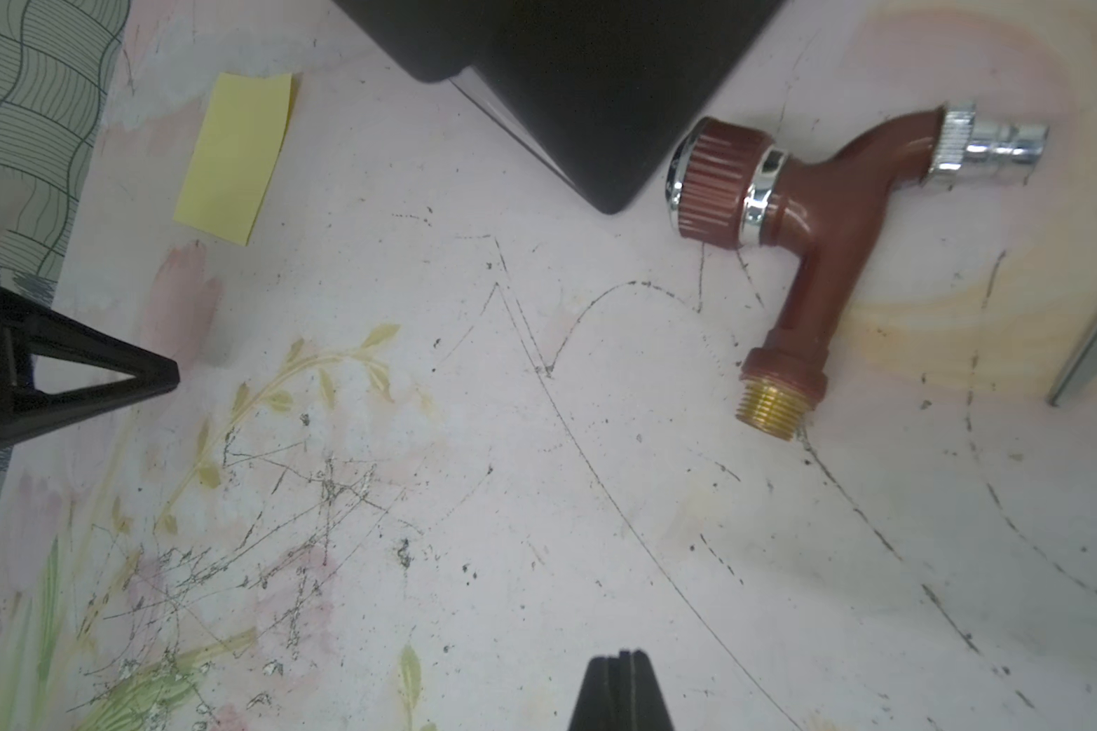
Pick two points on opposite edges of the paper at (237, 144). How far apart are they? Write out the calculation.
True span: about 11.8 cm
Edges: (210, 233), (259, 78)
Span in pixels = sqrt((259 - 210)^2 + (233 - 78)^2) = 163 px
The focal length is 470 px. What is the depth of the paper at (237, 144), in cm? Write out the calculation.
Distance from the camera = focal length * true span / span in pixels = 470 * 11.8 / 163 = 34.0 cm
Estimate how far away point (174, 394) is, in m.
0.348
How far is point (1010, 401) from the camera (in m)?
0.144
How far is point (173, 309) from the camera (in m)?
0.369
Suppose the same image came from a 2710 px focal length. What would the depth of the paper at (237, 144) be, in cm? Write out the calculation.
Distance from the camera = focal length * true span / span in pixels = 2710 * 11.8 / 163 = 196.2 cm
